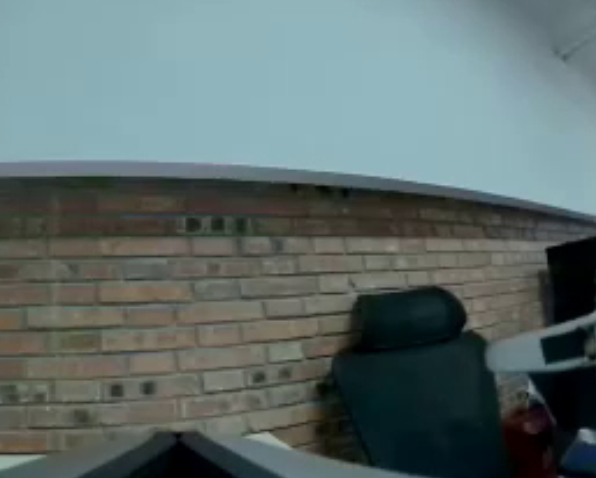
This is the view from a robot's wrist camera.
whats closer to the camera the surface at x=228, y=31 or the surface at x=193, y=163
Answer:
The surface at x=193, y=163
